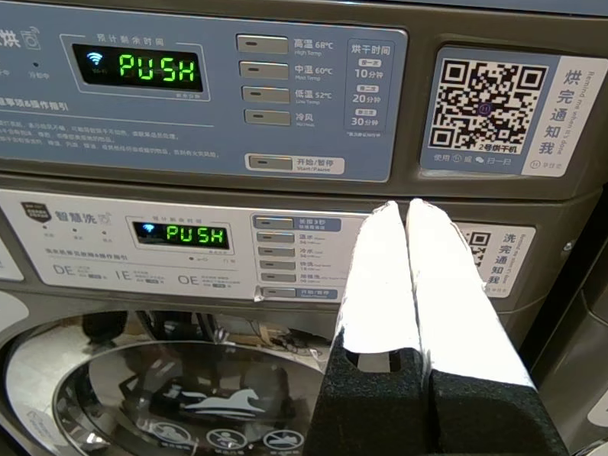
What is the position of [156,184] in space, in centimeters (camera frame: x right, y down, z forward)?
(-10.0, -3.0, 35.8)

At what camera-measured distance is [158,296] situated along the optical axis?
0.451 meters

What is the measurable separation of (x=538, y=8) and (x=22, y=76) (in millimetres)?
294

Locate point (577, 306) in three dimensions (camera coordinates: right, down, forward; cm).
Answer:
(26.4, 7.6, 45.3)

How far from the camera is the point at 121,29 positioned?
28.3cm

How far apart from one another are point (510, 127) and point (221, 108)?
180 mm

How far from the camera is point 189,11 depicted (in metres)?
0.271

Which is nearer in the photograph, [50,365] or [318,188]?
[318,188]

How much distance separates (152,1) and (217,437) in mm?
567

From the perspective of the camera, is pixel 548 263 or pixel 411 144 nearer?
pixel 411 144

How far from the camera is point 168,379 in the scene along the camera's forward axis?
593 mm

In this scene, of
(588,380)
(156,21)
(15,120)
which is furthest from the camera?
(588,380)

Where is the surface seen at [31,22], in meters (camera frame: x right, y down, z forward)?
(-0.145, -0.110, 0.288)

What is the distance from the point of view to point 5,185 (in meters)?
0.379

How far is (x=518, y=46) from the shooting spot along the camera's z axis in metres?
0.268

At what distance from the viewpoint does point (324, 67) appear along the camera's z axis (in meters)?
0.283

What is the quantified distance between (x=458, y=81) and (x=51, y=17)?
0.226 m

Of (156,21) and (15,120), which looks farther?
(15,120)

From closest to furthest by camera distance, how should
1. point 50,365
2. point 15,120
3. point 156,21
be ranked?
point 156,21 < point 15,120 < point 50,365

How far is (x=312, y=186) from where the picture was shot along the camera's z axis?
0.345m

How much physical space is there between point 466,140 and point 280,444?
527 millimetres

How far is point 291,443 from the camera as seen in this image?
2.230ft

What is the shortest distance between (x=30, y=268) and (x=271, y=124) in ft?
0.865
